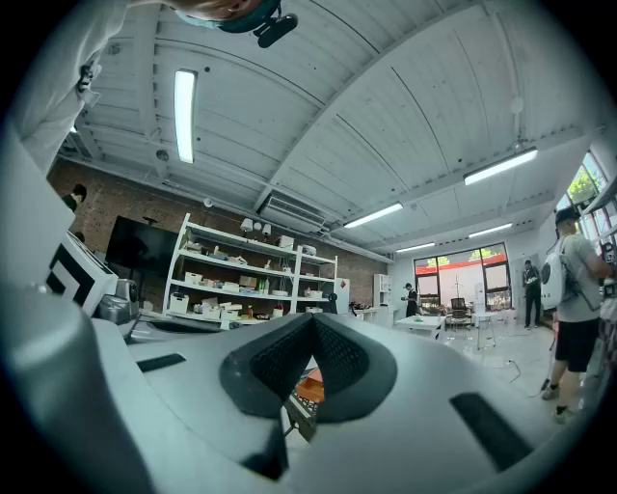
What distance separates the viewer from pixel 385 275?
5.179 metres

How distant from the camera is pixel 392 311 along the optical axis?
4.404 m

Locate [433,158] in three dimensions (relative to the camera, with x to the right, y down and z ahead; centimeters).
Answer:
(168.1, -114.3, 150.2)

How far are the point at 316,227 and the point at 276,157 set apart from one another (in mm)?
1751

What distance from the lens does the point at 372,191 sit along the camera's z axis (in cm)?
240.6

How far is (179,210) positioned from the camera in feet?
7.129

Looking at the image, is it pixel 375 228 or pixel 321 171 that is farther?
pixel 375 228

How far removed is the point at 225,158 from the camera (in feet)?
6.262

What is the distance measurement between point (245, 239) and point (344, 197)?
1943 millimetres

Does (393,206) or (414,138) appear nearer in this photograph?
(414,138)

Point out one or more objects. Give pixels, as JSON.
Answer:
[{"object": "orange box", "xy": [309, 385]}]

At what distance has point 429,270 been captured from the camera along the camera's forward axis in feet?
14.793

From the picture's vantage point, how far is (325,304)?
3.246m

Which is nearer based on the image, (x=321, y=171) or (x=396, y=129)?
(x=396, y=129)

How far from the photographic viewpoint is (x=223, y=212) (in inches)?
106.30

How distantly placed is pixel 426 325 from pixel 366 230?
2.849 m

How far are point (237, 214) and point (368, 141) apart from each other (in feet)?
9.015

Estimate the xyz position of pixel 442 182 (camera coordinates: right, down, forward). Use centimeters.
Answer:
(201.3, -90.2, 171.4)
